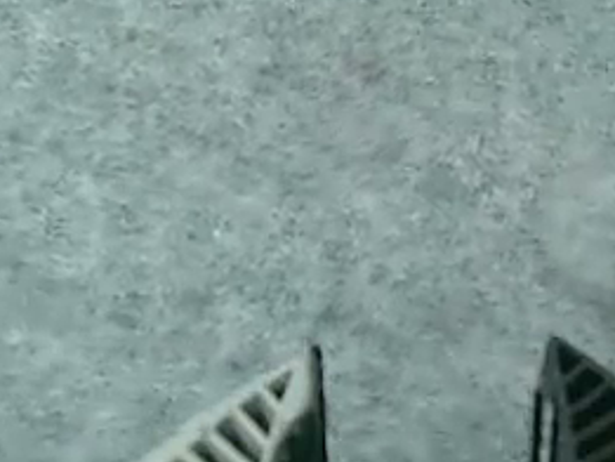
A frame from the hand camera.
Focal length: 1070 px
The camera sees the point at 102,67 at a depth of 0.215 m.
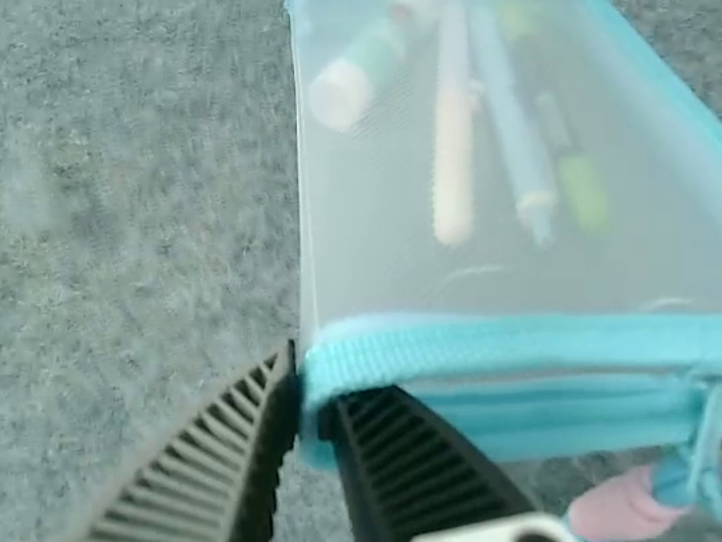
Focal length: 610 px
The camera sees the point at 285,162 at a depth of 0.239 m.
